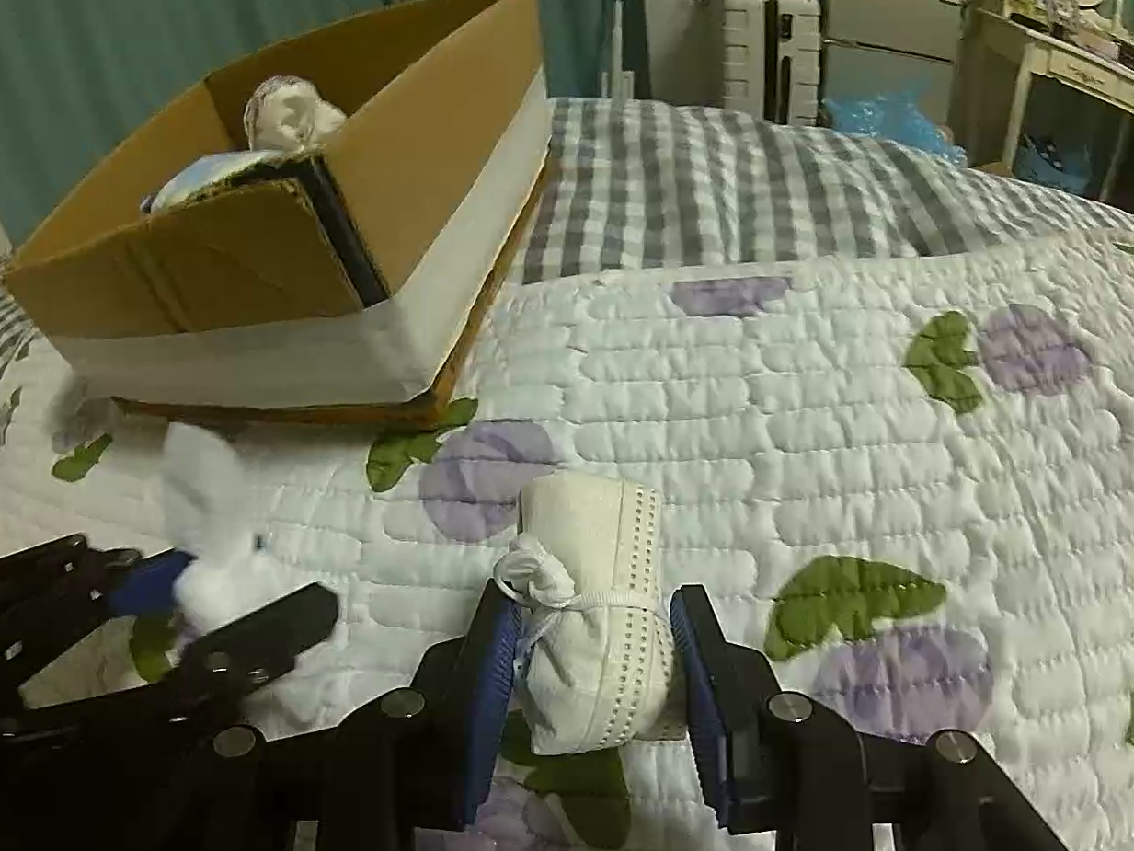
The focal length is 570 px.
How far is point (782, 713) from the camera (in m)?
0.073
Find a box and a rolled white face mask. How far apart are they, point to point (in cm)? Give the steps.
Box: pixel (303, 239), depth ≈ 11.9 cm
Rolled white face mask: pixel (597, 616), depth ≈ 10.5 cm
Difference in the image plane ≈ 11.0 cm
Depth difference = 11.9 - 10.5 = 1.4 cm
Straight-line distance = √(difference in the image plane² + depth difference²) = √(11.0² + 1.4²) = 11.1 cm
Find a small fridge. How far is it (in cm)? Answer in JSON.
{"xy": [891, 28], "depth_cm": 101.4}
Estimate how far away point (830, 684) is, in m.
0.126
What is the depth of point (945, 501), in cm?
13.8
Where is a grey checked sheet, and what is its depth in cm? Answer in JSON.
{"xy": [735, 184], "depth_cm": 25.2}
